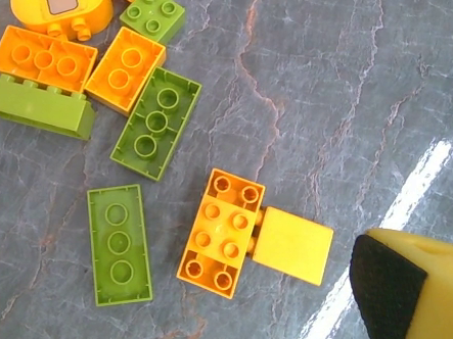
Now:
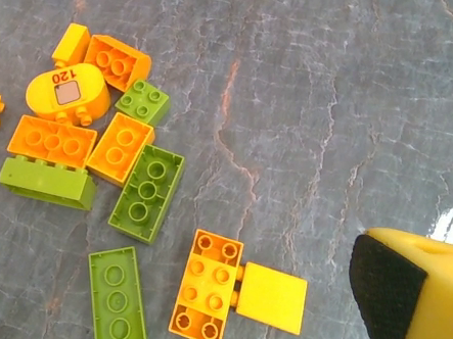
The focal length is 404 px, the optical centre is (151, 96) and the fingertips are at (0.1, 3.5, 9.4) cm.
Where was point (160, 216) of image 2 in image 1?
[170, 152]
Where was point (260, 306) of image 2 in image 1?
[278, 255]
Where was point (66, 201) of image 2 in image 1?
[61, 130]
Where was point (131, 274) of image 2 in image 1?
[135, 214]
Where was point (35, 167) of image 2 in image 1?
[23, 90]
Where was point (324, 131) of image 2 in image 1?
[365, 60]
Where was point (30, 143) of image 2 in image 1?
[17, 60]
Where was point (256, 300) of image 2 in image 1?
[275, 247]
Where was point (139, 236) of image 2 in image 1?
[146, 174]
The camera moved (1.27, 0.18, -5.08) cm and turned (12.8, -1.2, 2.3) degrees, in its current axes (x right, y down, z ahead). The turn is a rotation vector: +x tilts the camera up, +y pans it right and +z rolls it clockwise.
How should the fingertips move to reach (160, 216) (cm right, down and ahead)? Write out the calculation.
Match in image 1: (170, 152)
Lens distortion: small
Without the rotation = (170, 152) rotated by (-12.8, 1.2, -2.3) degrees = (184, 248)
Disparity in y = 248 - 216 = 32 px
Pixels from centre = 248 - 96 = 152 px
Depth = (focal length * move down - pixels from centre * move ahead) / disparity = (404 * 0.18 - 152 * (-5.08)) / 32 = (72.72 - (-772.16)) / 32 = 844.88 / 32 = 26.4 cm
Right of the camera = (x - centre x) * depth / focal length = (160 - 151) * 26.4 / 404 = 0.6 cm
Down from the camera = (y - centre y) * depth / focal length = (216 - 96) * 26.4 / 404 = 7.8 cm
From the fingertips = (right, down, depth) - fingertips = (0.6, 7.8, 26.4) - (0.1, 3.5, 9.4) = (0.5, 4.3, 17.0) cm
Between the fingers? no
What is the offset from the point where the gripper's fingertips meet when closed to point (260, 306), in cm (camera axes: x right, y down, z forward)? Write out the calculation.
Match in image 1: (278, 255)
Lens distortion: small
Without the rotation = (278, 255) rotated by (-12.8, 1.2, -2.3) degrees = (313, 367)
Disparity in y = 367 - 306 = 61 px
Pixels from centre = 367 - 96 = 271 px
Depth = (focal length * move down - pixels from centre * move ahead) / disparity = (404 * 0.18 - 271 * (-5.08)) / 61 = (72.72 - (-1376.68)) / 61 = 1449.4 / 61 = 23.8 cm
Right of the camera ≈ 6.5 cm
Down from the camera ≈ 12.5 cm
From the fingertips = (right, down, depth) - fingertips = (6.5, 12.5, 23.8) - (0.1, 3.5, 9.4) = (6.4, 9.0, 14.4) cm
Between the fingers? no
